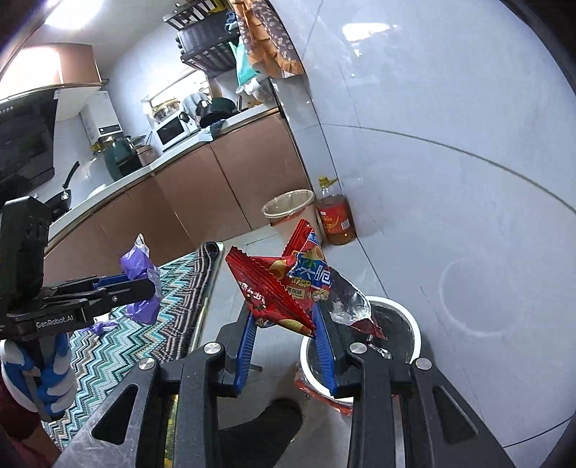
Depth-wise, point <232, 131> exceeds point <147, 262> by 0.924 meters.
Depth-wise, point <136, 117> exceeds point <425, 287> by 1.034 meters.
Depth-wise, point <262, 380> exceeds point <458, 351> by 0.418 meters.
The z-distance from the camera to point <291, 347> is 0.752 meters.
